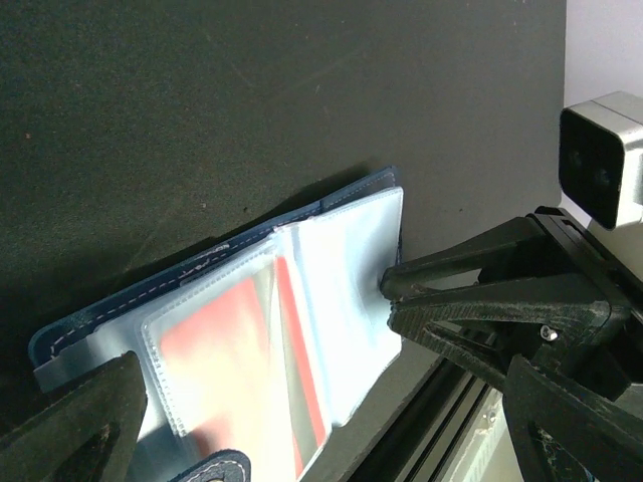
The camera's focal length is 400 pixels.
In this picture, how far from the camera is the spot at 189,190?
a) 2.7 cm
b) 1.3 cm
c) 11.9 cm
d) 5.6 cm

c

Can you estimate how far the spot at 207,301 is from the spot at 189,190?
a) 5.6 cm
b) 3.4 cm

b

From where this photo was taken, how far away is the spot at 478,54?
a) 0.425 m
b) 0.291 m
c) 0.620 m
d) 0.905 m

b

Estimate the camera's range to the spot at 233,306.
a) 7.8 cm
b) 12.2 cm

b

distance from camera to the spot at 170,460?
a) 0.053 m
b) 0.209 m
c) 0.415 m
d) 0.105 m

d

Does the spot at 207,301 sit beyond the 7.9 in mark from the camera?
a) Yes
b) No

b

